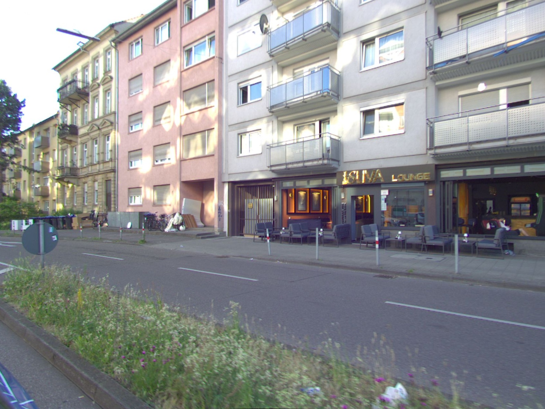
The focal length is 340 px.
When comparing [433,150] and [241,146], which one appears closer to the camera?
[433,150]

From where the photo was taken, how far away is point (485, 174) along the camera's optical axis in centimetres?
1173

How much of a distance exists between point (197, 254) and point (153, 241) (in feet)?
19.0

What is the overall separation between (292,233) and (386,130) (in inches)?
230

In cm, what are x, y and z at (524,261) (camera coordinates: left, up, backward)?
(-715, -159, -972)

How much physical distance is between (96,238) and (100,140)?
40.7ft

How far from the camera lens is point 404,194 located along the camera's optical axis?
13.6 metres

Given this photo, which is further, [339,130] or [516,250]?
[339,130]

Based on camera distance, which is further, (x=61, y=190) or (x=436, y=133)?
(x=61, y=190)

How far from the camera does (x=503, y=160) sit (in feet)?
37.3

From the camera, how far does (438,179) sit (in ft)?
41.6

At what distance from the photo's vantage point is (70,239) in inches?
804

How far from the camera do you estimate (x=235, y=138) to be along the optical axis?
63.1 ft

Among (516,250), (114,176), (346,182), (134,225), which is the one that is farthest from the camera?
(114,176)

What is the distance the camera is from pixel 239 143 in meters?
19.3

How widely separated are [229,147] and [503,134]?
13.0 m

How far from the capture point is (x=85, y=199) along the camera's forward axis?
109 ft

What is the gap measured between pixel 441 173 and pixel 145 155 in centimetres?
2052

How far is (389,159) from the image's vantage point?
13615 mm

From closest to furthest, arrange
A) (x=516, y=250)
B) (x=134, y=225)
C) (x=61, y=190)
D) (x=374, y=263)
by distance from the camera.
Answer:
(x=374, y=263) → (x=516, y=250) → (x=134, y=225) → (x=61, y=190)

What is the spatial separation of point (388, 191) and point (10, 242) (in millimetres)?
20776

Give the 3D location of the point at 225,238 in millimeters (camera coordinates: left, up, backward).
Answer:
(2661, -1883, -19259)

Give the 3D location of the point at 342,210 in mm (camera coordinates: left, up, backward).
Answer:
(-3128, -252, -15159)
